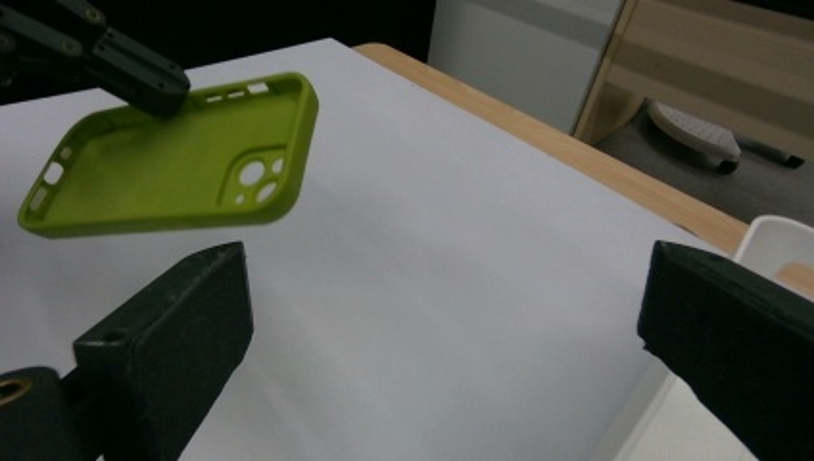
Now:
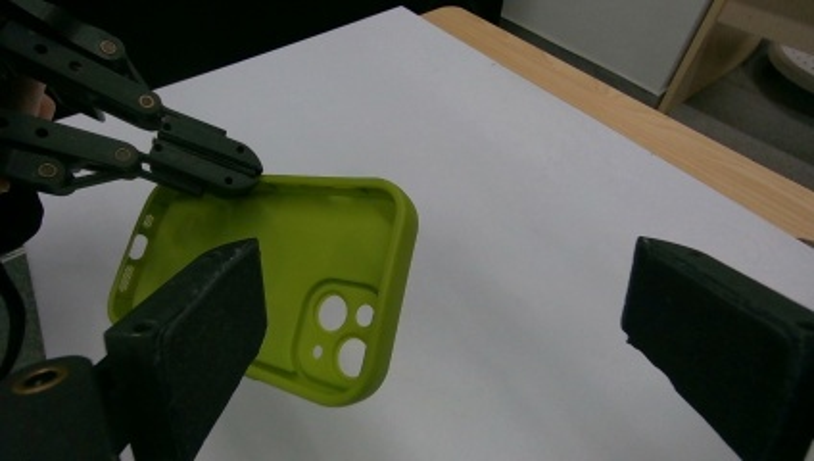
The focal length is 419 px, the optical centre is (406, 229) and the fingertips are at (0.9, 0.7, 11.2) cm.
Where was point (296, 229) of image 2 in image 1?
[219, 126]
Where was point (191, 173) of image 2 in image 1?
[129, 73]
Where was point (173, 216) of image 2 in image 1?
[93, 148]
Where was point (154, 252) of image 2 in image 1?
[71, 178]
